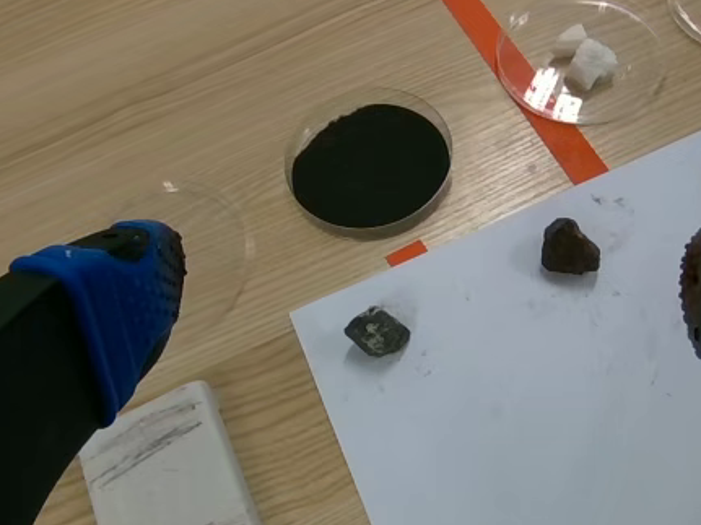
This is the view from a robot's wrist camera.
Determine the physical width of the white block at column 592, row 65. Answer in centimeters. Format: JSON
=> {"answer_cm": 2.4}
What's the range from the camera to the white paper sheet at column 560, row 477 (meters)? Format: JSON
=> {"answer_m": 0.261}
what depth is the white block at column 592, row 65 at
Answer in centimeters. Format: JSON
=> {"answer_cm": 33.7}
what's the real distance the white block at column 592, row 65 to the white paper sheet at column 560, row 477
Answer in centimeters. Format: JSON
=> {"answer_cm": 21.0}
